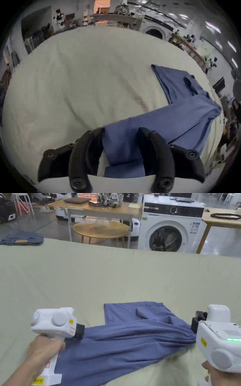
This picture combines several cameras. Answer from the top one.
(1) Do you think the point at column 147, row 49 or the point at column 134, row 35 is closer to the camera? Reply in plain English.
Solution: The point at column 147, row 49 is closer.
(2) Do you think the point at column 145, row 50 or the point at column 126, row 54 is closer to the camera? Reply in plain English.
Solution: The point at column 126, row 54 is closer.
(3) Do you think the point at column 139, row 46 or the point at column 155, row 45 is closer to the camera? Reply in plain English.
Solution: The point at column 139, row 46 is closer.
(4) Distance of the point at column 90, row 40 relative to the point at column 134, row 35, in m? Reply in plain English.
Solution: Estimated: 0.238 m.
